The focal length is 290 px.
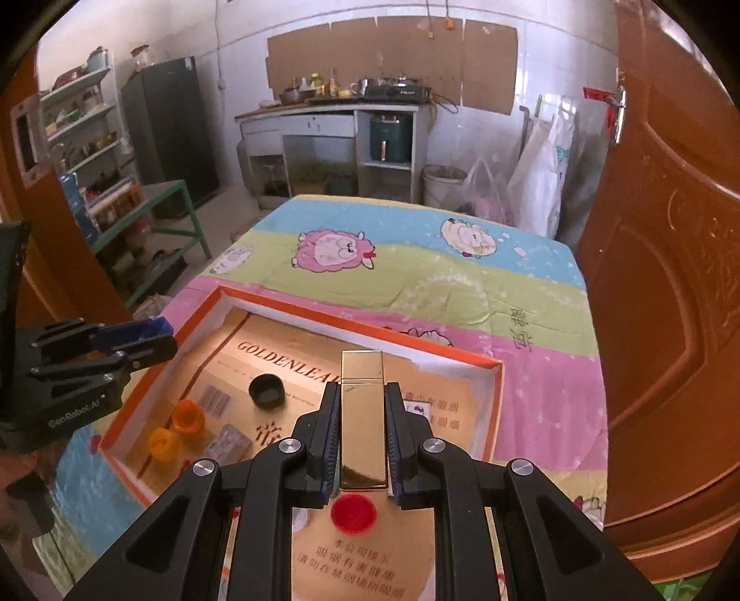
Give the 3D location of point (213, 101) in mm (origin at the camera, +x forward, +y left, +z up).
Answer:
(1801, 1395, 1987)

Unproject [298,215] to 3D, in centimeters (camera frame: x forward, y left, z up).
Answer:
(47.4, 11.7, 17.9)

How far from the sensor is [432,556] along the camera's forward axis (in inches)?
5.52

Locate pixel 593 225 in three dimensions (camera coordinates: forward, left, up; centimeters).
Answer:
(63.8, -70.9, 28.2)

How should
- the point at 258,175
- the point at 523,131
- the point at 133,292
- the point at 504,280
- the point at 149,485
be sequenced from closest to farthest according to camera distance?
the point at 149,485 → the point at 504,280 → the point at 133,292 → the point at 523,131 → the point at 258,175

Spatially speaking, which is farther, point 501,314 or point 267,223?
point 267,223

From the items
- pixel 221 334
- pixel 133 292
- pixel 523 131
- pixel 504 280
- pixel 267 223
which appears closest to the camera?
pixel 221 334

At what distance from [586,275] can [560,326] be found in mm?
622

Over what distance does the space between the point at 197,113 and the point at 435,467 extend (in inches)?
117.80

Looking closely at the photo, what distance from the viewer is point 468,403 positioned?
0.219m

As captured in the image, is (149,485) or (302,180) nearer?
(149,485)

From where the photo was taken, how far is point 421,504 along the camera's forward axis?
0.207 feet

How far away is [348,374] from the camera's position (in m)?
0.116

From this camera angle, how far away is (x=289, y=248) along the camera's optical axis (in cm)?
39.8

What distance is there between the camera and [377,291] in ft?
1.062

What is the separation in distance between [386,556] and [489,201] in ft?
3.921

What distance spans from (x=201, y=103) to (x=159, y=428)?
2.903m

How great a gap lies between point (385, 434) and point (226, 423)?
17.4 cm

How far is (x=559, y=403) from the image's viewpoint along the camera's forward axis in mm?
215

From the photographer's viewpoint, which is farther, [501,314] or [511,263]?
[511,263]

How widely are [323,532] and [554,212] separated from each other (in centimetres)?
137.8

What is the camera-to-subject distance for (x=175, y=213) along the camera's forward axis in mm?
2003

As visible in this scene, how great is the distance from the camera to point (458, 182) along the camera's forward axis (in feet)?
4.735
